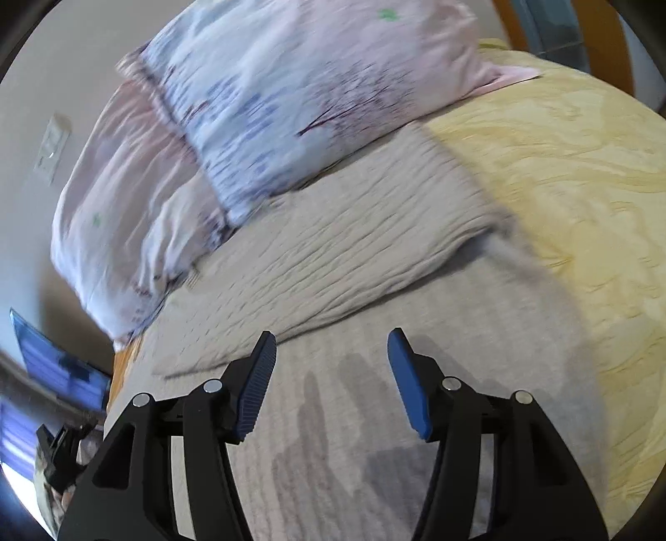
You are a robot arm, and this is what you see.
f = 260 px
[request] Give me the range from the camera to the surface at (493, 430). Measure in inches.
[reply] Around 2.3 inches
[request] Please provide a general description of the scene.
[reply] The photo shows a bed with two pale pillows and a yellow patterned cover. A folded beige textile rests on a similar layer of fabric in the middle of the bed. Black gripper fingers with blue pads extend into the view from the bottom.
[request] what is distance of the beige cloth @ (358, 254) to the camera
Measure in inches.
[reply] Around 7.2 inches
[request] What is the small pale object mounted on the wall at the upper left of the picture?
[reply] A wall switch or socket plate
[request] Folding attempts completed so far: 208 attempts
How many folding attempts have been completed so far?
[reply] A total of 208 folding attempts have been completed so far.
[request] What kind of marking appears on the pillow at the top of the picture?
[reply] A tree branch and floral print
